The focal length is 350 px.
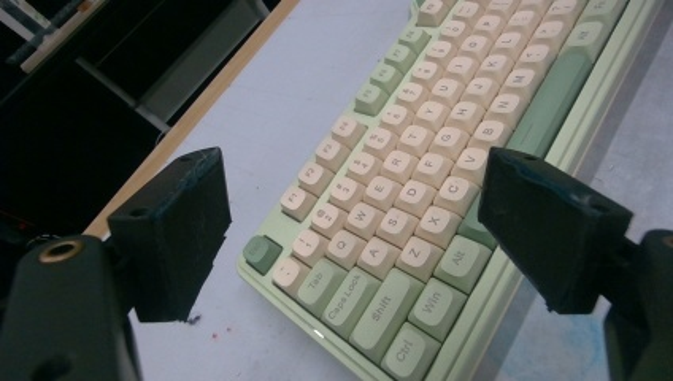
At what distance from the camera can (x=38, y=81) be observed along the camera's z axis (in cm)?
97.8

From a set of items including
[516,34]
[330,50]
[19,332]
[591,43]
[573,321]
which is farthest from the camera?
[330,50]

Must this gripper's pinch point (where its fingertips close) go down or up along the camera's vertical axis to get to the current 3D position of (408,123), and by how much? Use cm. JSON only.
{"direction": "up", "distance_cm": 3.7}

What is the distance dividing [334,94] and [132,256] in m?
0.27

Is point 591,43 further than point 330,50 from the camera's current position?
No

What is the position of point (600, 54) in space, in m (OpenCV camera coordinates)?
(0.142, -0.074, 0.184)

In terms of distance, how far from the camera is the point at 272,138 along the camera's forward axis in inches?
12.71

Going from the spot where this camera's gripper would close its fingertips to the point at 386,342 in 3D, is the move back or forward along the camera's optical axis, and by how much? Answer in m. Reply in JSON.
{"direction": "forward", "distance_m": 0.044}

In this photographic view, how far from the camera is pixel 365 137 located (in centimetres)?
22.1

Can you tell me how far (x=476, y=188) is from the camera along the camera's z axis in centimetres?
17.1

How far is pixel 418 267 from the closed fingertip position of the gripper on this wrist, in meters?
0.07

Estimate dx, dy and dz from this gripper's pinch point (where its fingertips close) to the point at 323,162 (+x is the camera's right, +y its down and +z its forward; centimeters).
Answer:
(-1.4, -1.3, 11.1)

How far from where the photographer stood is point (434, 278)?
0.523 feet

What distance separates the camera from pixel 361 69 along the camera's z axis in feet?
1.03

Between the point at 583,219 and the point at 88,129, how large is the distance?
5.699 ft

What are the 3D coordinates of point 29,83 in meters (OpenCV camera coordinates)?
(-0.863, -0.303, 0.960)

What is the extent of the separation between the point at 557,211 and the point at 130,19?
5.557 feet

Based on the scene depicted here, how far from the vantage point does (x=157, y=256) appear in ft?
0.23

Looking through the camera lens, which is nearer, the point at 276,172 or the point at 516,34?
the point at 516,34

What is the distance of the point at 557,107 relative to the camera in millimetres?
170

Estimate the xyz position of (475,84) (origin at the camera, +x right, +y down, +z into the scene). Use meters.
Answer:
(0.081, -0.062, 0.200)

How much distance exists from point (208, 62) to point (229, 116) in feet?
4.71

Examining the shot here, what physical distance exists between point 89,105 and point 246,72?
1.32 metres

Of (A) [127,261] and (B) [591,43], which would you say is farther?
(B) [591,43]

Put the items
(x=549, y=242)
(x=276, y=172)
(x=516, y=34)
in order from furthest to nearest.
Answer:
1. (x=276, y=172)
2. (x=516, y=34)
3. (x=549, y=242)

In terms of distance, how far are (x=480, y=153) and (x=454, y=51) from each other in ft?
0.28

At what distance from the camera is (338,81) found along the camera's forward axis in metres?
0.32
